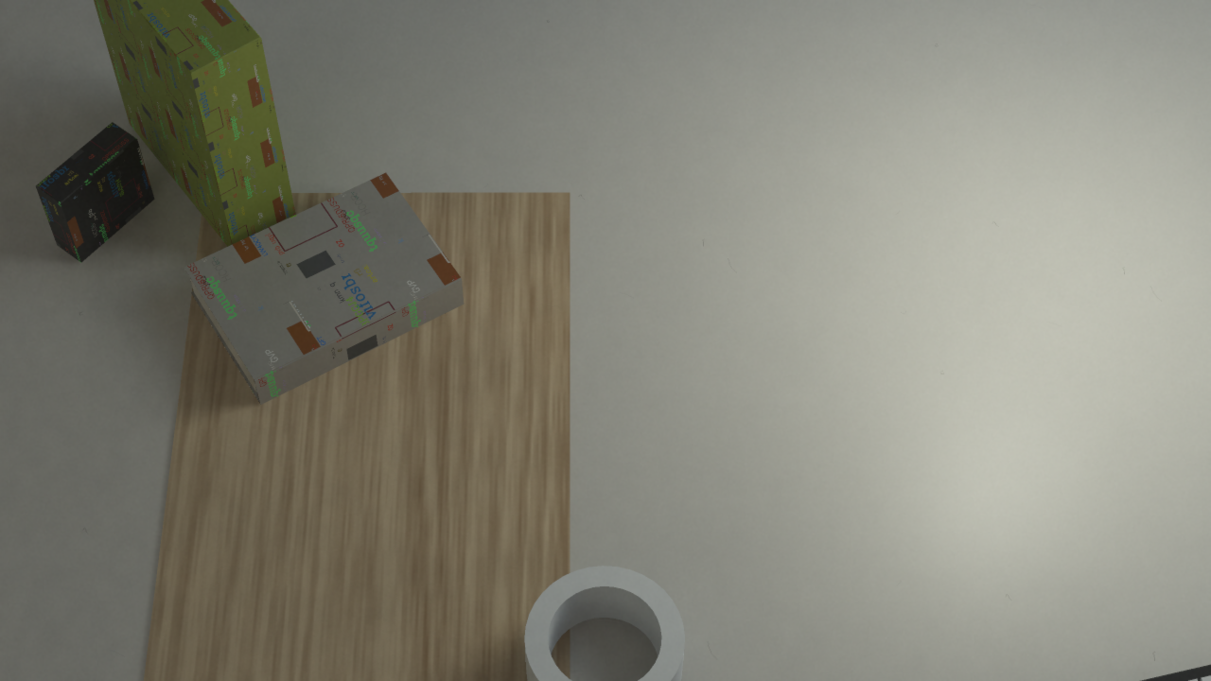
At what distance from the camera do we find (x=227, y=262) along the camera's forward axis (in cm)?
154.9

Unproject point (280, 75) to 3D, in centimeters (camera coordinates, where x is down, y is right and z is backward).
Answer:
(-22.0, -27.0, -169.9)

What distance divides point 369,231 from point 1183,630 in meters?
0.67

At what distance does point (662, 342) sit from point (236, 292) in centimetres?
32.3

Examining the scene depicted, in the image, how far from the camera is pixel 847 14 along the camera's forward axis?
1.74 m

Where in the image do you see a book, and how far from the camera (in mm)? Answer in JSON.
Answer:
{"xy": [324, 287], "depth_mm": 1537}

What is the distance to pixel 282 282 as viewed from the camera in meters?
1.54

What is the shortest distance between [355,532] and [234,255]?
0.800 ft

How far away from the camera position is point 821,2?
1749 millimetres

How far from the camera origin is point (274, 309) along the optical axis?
1.52 meters

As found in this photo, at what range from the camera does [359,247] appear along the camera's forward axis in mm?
1557

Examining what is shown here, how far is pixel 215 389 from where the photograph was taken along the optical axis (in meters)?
1.53

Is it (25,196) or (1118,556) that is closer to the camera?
(1118,556)

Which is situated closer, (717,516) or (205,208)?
(717,516)

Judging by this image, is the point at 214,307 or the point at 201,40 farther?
the point at 214,307

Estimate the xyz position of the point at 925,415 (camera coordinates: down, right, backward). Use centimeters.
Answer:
(5.6, 23.8, -152.1)

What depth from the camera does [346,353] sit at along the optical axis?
153.1 cm

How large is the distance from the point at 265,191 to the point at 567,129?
0.853ft
